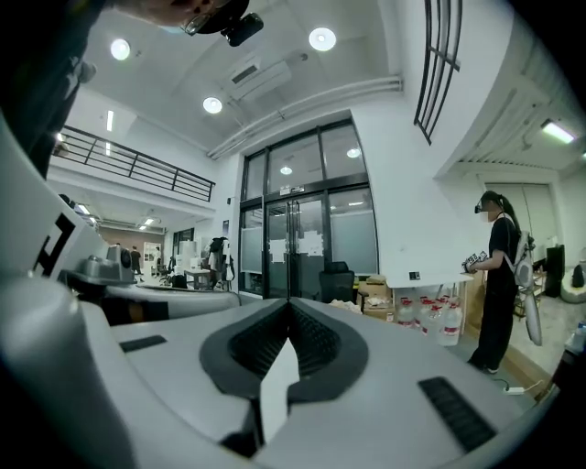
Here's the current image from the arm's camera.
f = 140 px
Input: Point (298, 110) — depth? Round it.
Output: 9 feet.
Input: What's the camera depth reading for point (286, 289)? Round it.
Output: 10 feet.
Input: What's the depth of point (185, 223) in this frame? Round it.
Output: 17 feet.
